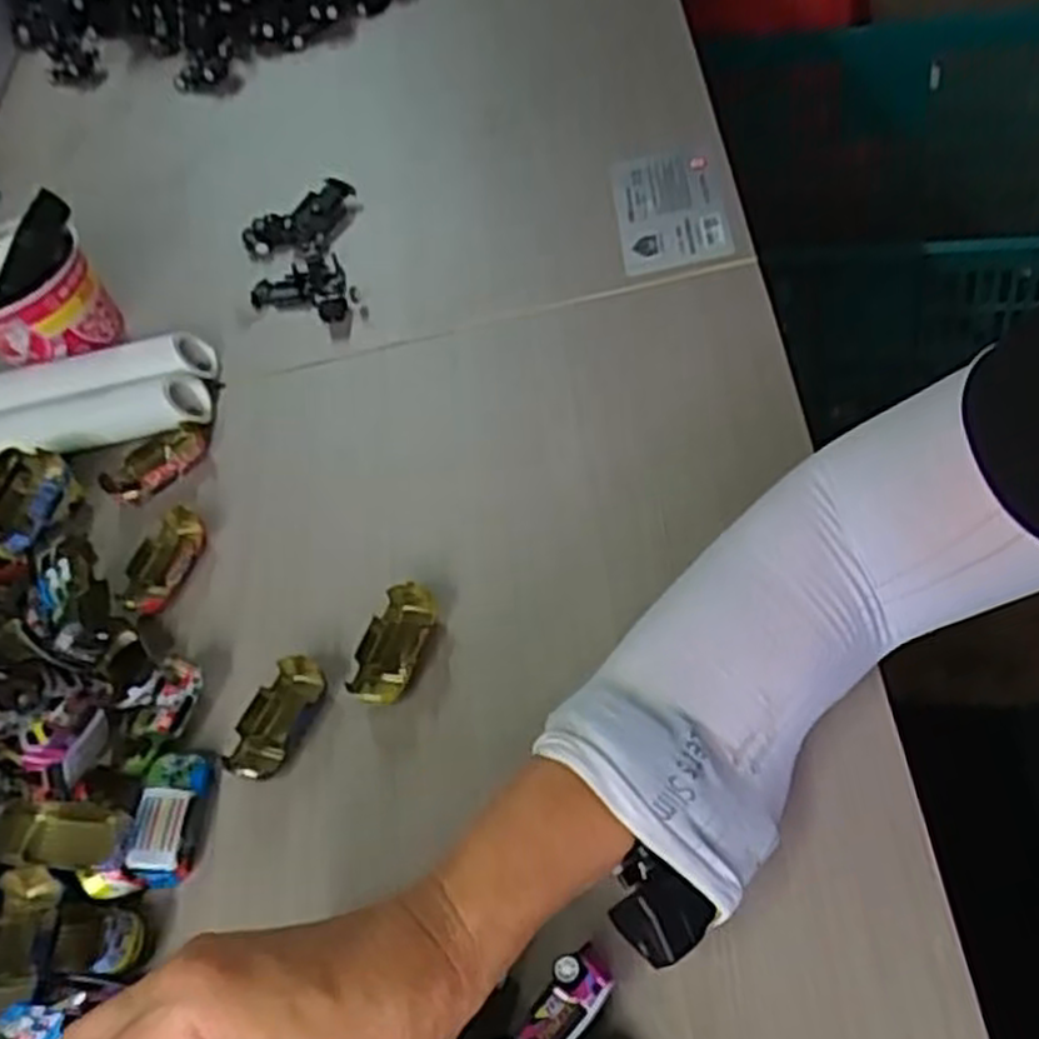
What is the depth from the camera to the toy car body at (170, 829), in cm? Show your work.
Opposite edges: (190, 751), (149, 889)
True size across the line of sight ≈ 6.8 cm
Size in the image = √((190 - 149)² + (889 - 751)²) = 144 px
Focal length ≈ 970 px
Depth = focal length · true size / size in the image = 970 · 6.8 / 144 = 45.8 cm
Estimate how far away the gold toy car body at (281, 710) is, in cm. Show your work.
Opposite edges: (312, 657), (243, 778)
True size across the line of sight ≈ 6.9 cm
Size in the image = √((312 - 243)² + (778 - 657)²) = 139 px
Depth = focal length · true size / size in the image = 970 · 6.9 / 139 = 48.2 cm
